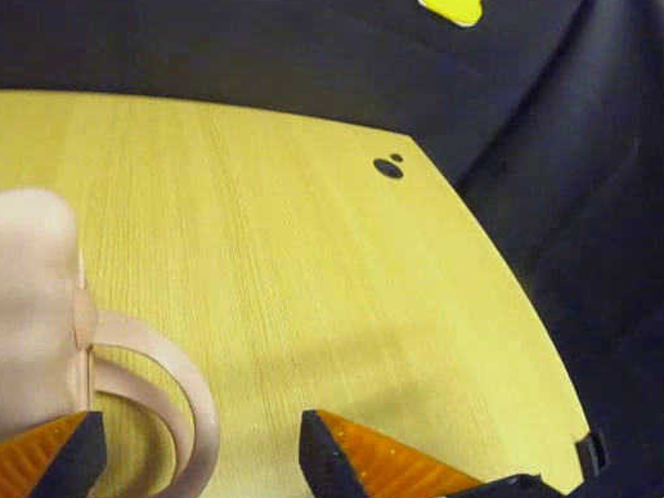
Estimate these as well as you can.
depth check: the spot at (507, 198) vs the spot at (72, 79), which is farther
Tell me briefly.
Looks like the spot at (507, 198).
which one is more distant the spot at (550, 113) or the spot at (341, 448)
Tell me briefly.
The farther one is the spot at (550, 113).
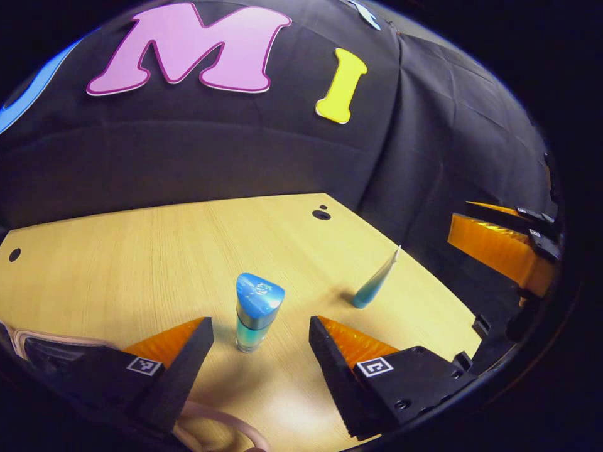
depth check: the spot at (411, 126) vs the desk at (144, 250), which is farther
Tell me briefly.
Looks like the spot at (411, 126).
which one is more distant the spot at (158, 154) or the spot at (389, 227)
Tell me briefly.
The farther one is the spot at (389, 227).
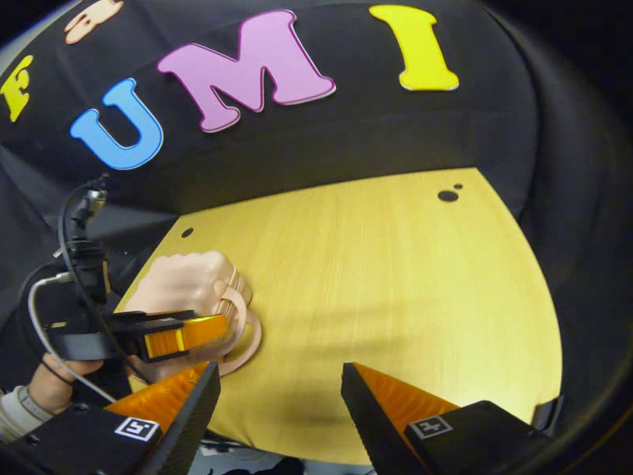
depth check: the spot at (263, 198) vs the spot at (344, 260), which is farther
Tell me briefly.
Looks like the spot at (263, 198).
